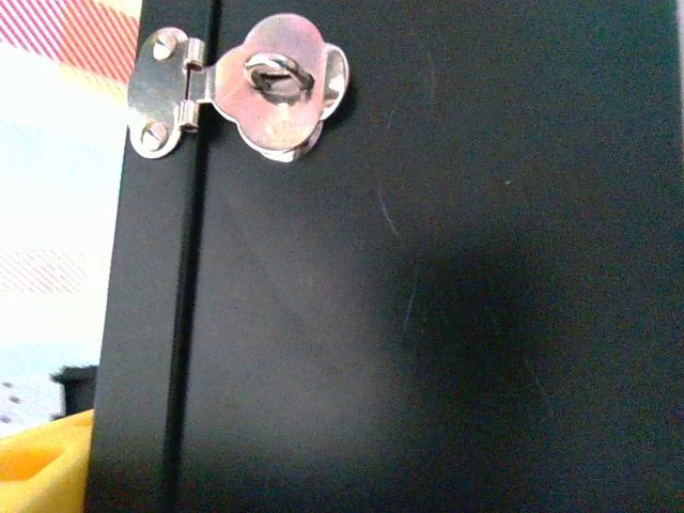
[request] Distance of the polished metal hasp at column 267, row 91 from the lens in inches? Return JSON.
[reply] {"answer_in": 2.6}
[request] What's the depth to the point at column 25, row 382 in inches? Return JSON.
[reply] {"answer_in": 15.4}
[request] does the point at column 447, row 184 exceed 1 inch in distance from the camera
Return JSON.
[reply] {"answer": true}
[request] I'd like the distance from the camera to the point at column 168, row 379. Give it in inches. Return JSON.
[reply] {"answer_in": 2.6}
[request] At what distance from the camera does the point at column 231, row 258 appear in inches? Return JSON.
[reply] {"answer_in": 2.7}
